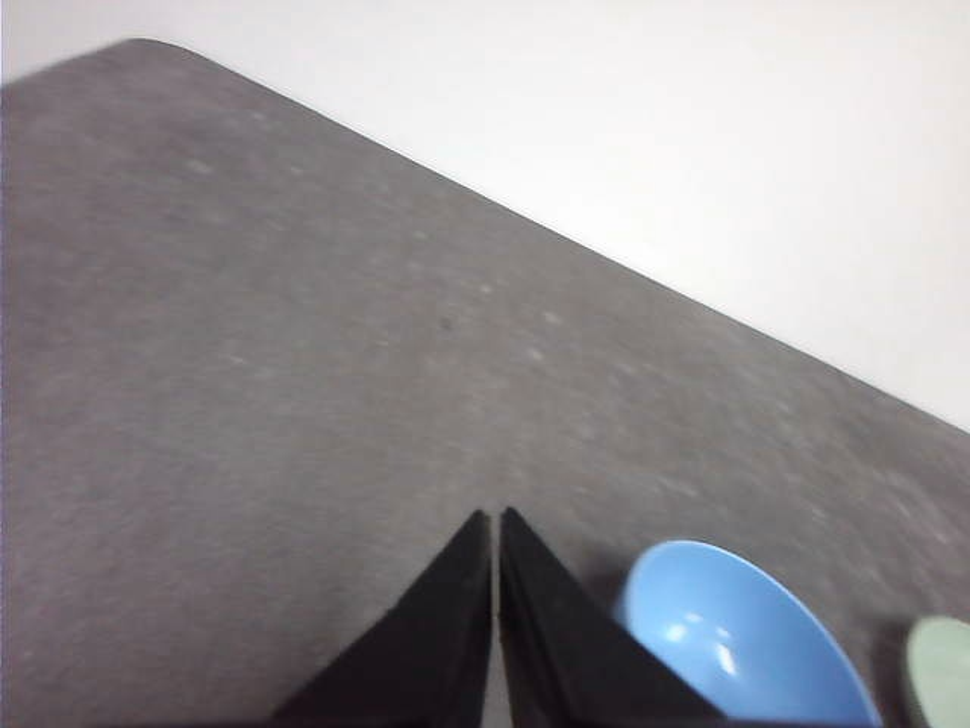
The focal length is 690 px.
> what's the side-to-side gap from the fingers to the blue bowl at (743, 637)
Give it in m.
right 0.128 m
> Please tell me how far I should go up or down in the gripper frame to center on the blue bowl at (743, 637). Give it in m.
down 0.190 m
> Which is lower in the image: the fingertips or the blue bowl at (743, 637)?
the blue bowl at (743, 637)
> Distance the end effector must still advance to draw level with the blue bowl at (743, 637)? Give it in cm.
18.4 cm
